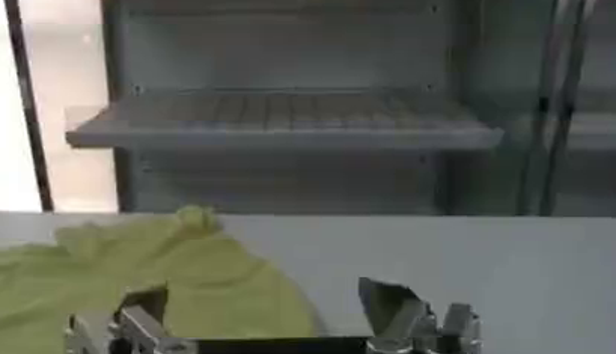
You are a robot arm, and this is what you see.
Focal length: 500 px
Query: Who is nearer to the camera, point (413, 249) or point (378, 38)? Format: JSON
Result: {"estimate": "point (413, 249)"}
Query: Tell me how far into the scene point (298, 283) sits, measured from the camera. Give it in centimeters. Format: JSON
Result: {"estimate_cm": 38.6}
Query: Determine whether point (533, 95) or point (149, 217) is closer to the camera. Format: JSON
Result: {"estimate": "point (149, 217)"}
